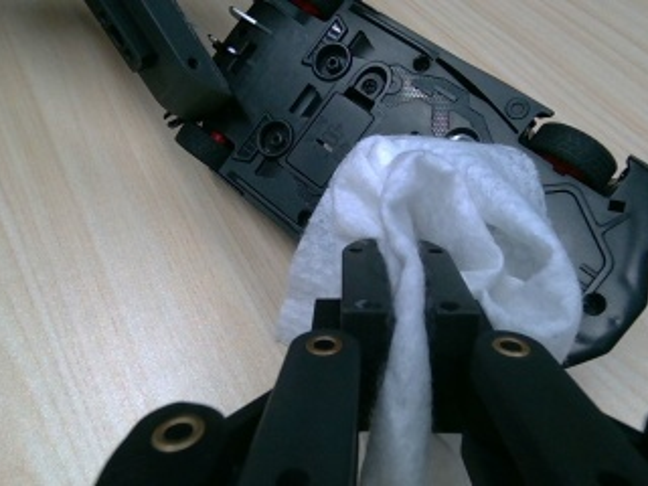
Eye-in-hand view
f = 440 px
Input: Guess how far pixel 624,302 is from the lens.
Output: 0.103 m
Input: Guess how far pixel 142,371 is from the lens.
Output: 0.127 m
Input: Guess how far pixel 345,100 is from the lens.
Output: 0.135 m
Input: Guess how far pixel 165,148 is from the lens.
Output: 0.174 m
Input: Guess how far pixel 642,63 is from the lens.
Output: 0.204 m
